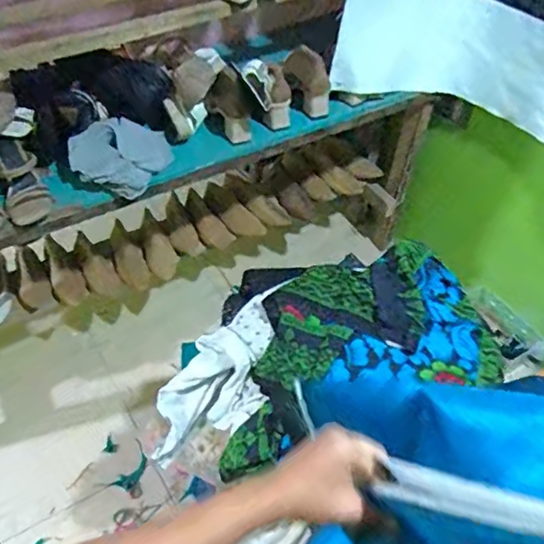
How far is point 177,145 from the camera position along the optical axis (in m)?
1.16

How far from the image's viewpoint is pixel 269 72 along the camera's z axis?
117.2 centimetres

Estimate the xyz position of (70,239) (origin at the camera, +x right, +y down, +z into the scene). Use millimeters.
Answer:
(-524, -85, 1451)

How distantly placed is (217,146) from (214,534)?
3.112 ft

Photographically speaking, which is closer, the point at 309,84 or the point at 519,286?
the point at 309,84

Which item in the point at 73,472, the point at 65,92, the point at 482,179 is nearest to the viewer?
the point at 65,92

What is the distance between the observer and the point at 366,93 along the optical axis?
4.556 ft

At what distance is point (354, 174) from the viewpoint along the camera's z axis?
167.9 centimetres

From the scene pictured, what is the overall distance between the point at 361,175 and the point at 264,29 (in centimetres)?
50.5

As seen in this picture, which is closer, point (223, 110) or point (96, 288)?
point (223, 110)

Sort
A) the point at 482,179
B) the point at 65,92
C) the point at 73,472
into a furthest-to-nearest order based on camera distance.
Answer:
the point at 482,179
the point at 73,472
the point at 65,92

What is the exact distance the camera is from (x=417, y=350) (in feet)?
2.72

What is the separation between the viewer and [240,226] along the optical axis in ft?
5.20

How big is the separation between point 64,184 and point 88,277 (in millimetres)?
427

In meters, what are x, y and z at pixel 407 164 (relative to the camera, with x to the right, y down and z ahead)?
(0.378, -0.302, 1.624)

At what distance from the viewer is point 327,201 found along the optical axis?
5.640 ft

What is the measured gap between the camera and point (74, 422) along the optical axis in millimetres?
1424

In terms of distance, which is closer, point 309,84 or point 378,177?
point 309,84

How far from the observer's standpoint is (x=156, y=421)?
55.12 inches

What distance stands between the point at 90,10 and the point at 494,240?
1.21 metres

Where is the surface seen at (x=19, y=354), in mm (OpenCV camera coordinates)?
(-711, 232, 1552)

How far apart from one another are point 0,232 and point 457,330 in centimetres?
80.1

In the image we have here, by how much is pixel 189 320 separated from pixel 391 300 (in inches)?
32.83
